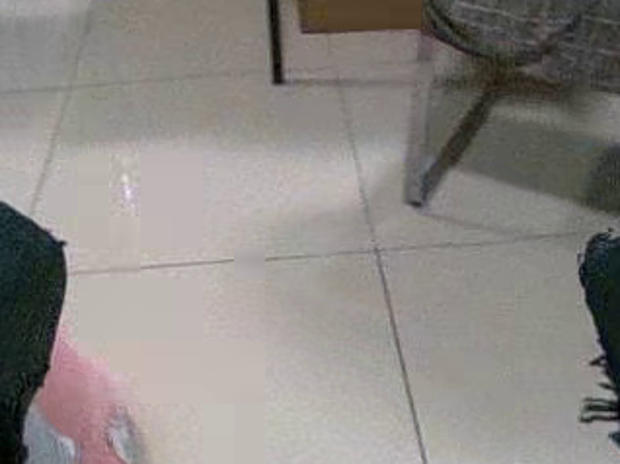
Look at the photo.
Prompt: I'd like the distance from the camera to pixel (445, 260). (Unit: metres)
Response: 1.152

Prompt: Which is closest to the camera between pixel (86, 461) and pixel (137, 406)?
Response: pixel (86, 461)

Prompt: What depth would a depth sensor at the camera report for pixel (390, 310)? (Unit: metres)
Response: 1.083

Prompt: Determine the distance from pixel (248, 431) to pixel (137, 406). (Unit: metres)
Response: 0.144

Prompt: Guess how far pixel (127, 420) is from the lens. (Unit: metres)
Response: 0.951

Prompt: What's the camera depth reading for pixel (601, 197)? (Unit: metres)
Response: 1.236

